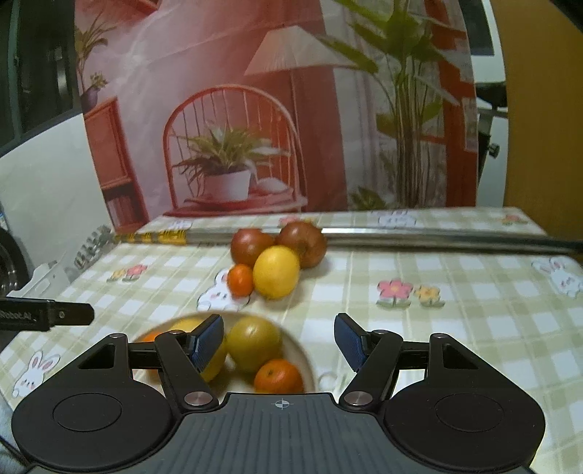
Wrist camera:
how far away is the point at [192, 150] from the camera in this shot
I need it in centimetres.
73.3cm
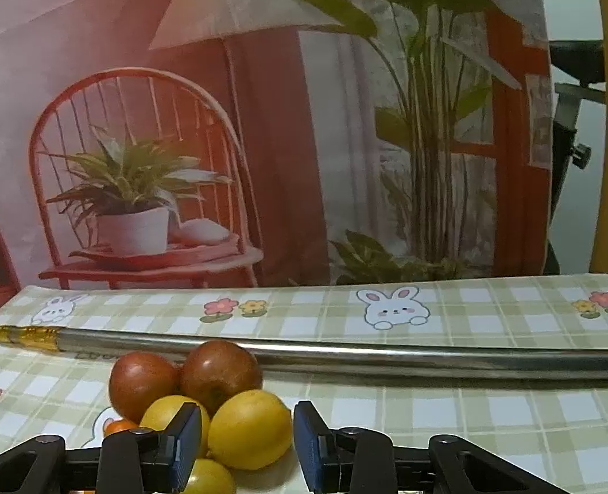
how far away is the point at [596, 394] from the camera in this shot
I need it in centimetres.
29.7cm
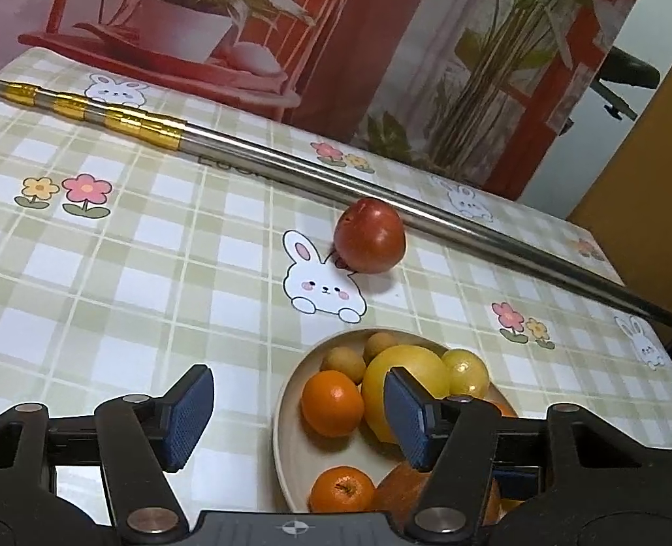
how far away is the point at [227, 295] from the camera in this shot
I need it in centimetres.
33.7cm
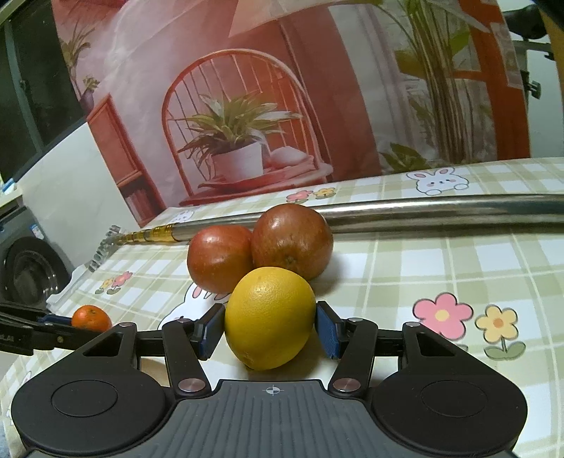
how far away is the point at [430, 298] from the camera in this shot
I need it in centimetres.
15.4cm
